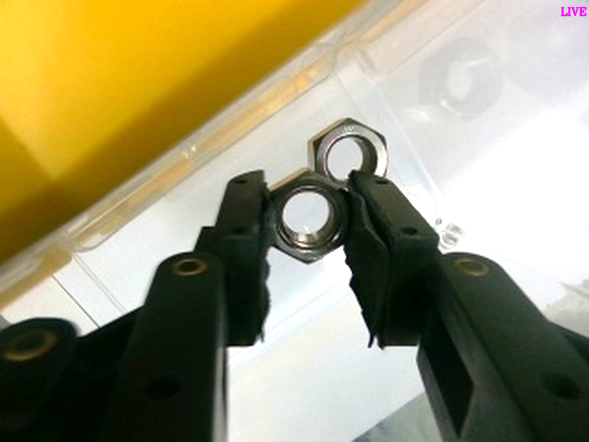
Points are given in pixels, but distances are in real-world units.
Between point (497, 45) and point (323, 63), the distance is 6.0 inches.
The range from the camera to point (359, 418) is 15.8 inches.
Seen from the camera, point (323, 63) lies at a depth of 13.0 inches.
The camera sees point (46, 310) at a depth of 13.3 inches.
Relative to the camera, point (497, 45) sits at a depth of 13.6 inches.
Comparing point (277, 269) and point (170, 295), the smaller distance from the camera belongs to point (170, 295).
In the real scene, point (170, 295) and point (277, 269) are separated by 11.4 inches, point to point.
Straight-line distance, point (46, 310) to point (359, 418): 12.3 inches.
